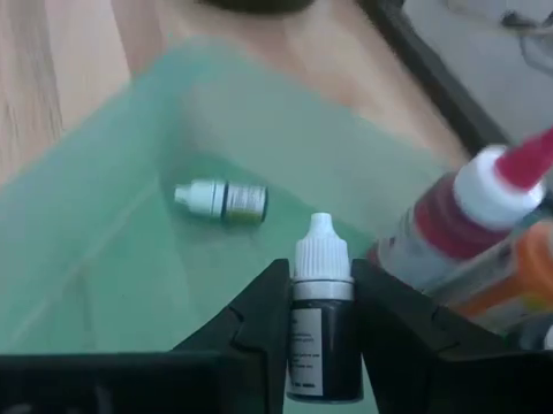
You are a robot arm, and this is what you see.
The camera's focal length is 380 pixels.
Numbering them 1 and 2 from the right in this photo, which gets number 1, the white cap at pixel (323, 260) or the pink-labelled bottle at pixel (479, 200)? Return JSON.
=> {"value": "the pink-labelled bottle"}
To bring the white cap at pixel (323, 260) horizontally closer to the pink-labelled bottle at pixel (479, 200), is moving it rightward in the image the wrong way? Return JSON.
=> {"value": "no"}
